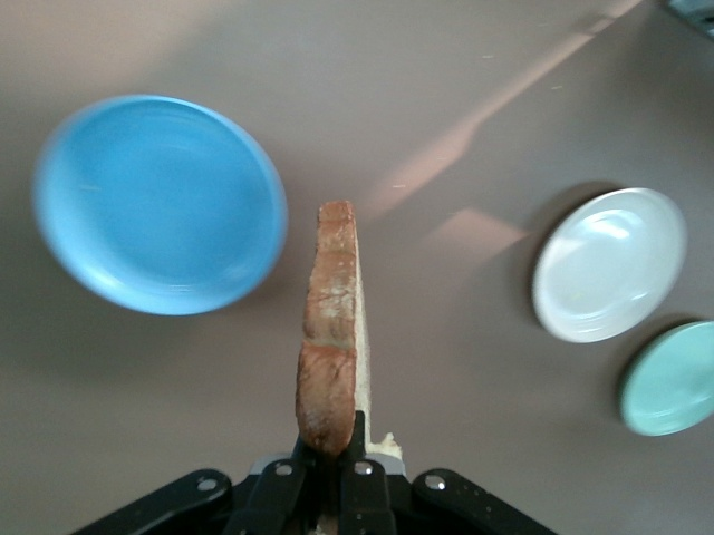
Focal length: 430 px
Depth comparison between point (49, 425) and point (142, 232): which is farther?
point (49, 425)
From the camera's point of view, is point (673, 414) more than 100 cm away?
no
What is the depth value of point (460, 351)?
about 55.2 cm
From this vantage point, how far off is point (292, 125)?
about 40.3 cm
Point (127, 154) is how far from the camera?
about 37.5 cm
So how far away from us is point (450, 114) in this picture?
about 43.1 cm
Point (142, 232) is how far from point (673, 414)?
about 79.2 cm
